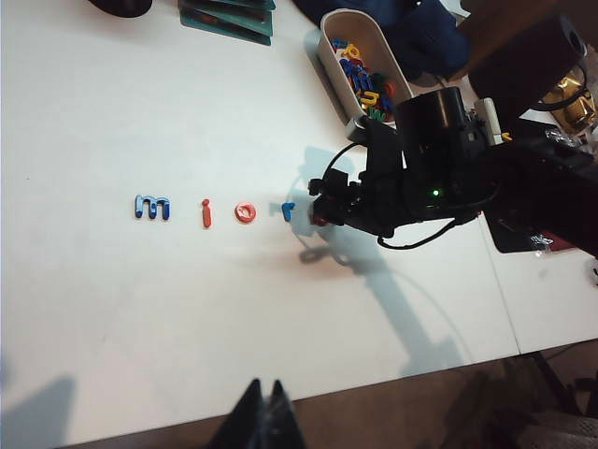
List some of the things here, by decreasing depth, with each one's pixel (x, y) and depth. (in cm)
- gold metallic object: [573, 119], 95.8 cm
- black round object: [562, 104], 88.7 cm
- black round object: [519, 74], 80.2 cm
- dark blue cloth: [425, 36], 67.2 cm
- beige plastic bin: [358, 28], 66.5 cm
- blue letter m: [152, 202], 44.5 cm

